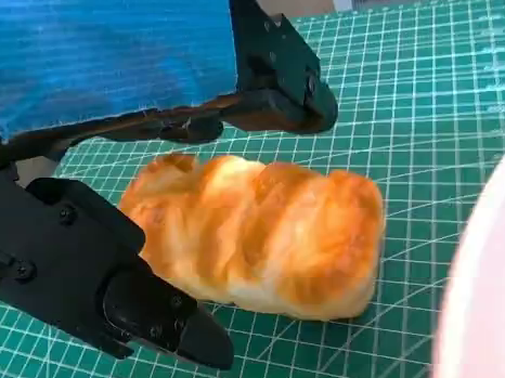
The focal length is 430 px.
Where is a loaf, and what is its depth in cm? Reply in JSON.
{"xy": [279, 237], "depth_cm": 14.5}
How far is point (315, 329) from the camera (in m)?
0.17
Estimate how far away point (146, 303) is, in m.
0.10
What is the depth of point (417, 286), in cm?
16.2
